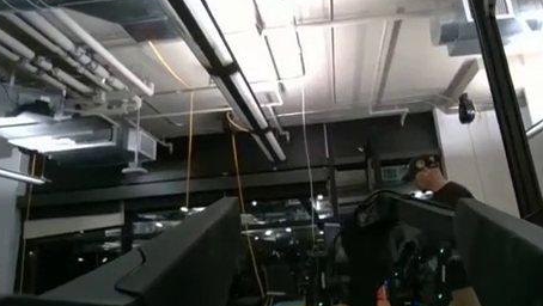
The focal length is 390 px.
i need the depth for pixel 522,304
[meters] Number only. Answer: 0.073
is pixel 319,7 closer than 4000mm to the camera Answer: yep
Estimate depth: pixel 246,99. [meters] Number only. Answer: 2.873
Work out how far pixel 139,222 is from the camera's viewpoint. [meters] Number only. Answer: 5.070
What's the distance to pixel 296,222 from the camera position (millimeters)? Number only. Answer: 4761
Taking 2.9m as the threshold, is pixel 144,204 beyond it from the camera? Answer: yep
